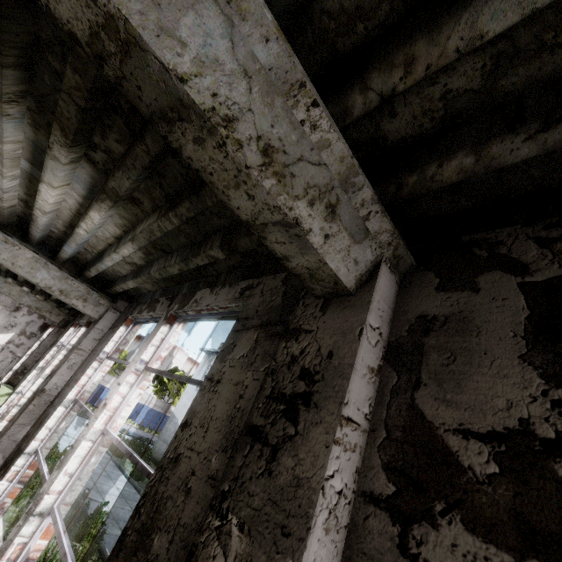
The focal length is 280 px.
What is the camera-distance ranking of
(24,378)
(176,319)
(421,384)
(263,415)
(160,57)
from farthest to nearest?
(24,378) → (176,319) → (263,415) → (421,384) → (160,57)

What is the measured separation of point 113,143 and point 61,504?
3.69 m

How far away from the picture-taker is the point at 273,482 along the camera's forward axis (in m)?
1.16

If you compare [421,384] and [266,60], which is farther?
[421,384]

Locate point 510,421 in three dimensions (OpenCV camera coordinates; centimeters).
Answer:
(82, 50, 100)

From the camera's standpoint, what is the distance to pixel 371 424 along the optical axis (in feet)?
4.25

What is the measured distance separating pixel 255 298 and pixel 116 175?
1.66 meters

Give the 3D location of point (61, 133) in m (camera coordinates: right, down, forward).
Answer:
(-1.82, -1.22, 2.33)

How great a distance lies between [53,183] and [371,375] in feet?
12.2

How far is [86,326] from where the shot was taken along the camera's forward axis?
8.02m

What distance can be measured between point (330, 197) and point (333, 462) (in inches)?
44.8

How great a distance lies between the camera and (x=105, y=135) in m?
2.39

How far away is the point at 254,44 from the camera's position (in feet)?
3.43

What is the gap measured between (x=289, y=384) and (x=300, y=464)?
0.37 m

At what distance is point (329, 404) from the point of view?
1.22 meters

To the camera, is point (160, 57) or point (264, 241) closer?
point (160, 57)

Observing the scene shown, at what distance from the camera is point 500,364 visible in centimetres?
113

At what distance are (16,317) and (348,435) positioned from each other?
18.3 metres

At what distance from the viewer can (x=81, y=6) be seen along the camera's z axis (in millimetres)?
878

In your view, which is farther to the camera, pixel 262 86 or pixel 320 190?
pixel 320 190

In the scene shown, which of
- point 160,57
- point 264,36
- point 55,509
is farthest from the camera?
point 55,509

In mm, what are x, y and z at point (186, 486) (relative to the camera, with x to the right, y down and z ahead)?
(-591, 1290, 1760)

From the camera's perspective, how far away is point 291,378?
1.46m
